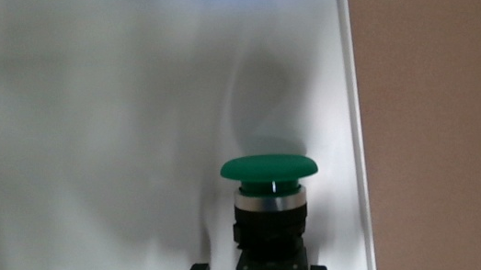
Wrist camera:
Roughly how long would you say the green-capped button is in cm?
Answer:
Approximately 3.3 centimeters.
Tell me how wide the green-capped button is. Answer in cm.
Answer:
Approximately 1.7 centimeters.
